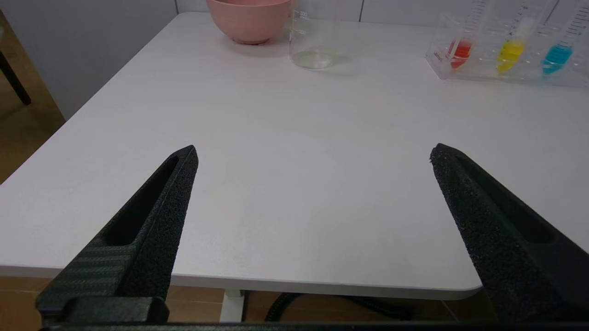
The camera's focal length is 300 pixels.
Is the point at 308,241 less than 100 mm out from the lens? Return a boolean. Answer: false
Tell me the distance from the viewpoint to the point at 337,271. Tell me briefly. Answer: 224 mm, roughly.
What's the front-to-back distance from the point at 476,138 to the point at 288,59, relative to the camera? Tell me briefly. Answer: By about 130 mm.
